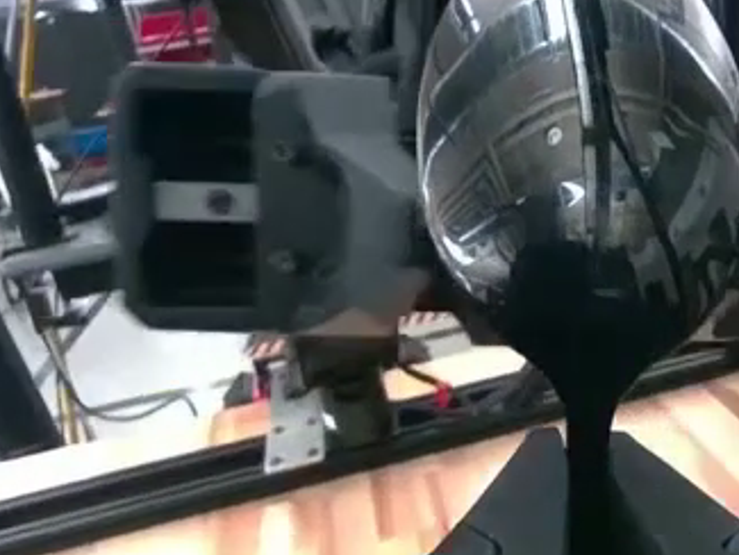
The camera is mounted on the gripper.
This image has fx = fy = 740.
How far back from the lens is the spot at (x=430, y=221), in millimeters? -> 97mm
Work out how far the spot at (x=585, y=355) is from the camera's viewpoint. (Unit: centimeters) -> 8.6cm
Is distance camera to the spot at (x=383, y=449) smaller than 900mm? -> Yes
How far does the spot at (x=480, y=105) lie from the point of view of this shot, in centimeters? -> 9.1cm
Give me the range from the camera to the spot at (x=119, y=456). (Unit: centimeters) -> 72.4cm
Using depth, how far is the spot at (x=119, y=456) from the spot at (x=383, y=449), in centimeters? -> 26.0cm
